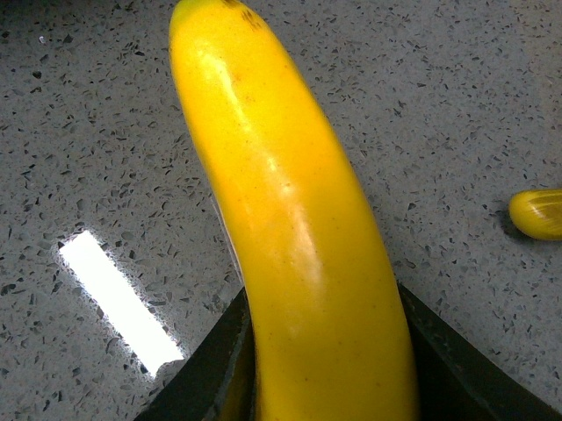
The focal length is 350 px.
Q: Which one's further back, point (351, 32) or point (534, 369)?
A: point (351, 32)
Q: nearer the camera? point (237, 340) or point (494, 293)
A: point (237, 340)
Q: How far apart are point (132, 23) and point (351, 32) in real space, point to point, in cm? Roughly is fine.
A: 10
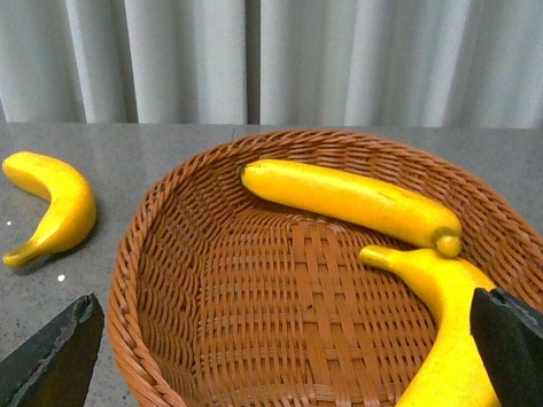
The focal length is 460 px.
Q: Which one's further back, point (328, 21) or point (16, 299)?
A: point (328, 21)
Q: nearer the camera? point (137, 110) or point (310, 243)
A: point (310, 243)
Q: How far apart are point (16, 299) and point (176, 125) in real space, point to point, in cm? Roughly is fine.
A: 36
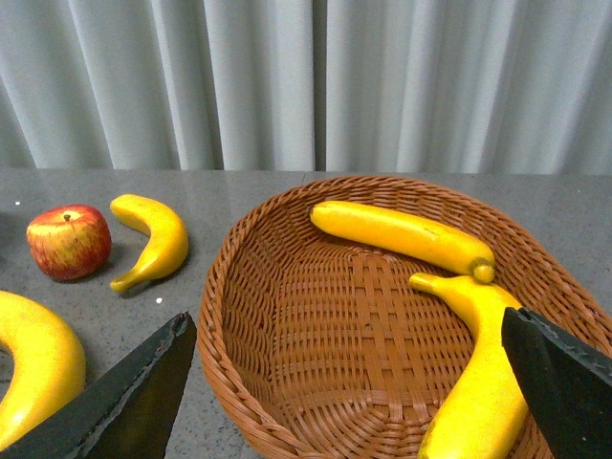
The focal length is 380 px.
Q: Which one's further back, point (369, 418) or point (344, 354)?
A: point (344, 354)
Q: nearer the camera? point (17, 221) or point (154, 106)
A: point (17, 221)
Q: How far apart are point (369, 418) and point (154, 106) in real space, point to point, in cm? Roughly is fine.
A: 61
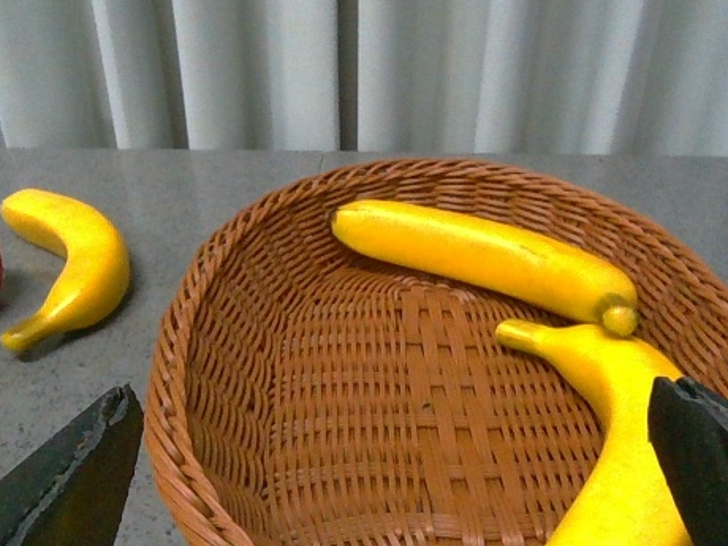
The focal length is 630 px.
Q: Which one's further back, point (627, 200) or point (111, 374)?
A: point (627, 200)
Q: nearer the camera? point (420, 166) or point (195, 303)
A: point (195, 303)
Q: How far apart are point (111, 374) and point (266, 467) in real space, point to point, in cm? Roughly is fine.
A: 12
